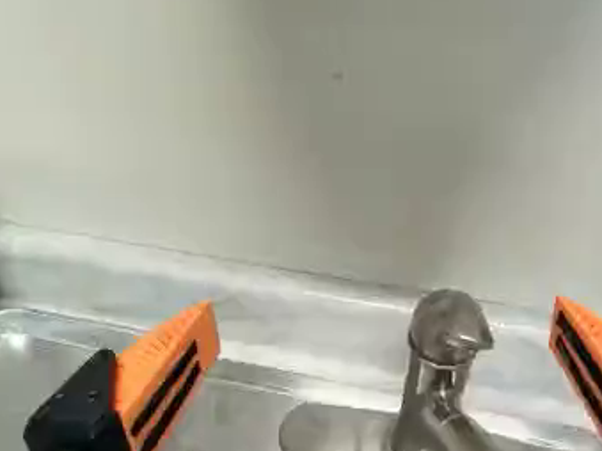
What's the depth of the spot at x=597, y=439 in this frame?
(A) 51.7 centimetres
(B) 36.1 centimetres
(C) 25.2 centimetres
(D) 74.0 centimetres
(B) 36.1 centimetres
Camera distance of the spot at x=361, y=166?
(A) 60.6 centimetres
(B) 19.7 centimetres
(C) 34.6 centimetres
(C) 34.6 centimetres
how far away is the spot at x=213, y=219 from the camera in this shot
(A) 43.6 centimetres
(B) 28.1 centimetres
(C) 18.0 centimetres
(A) 43.6 centimetres
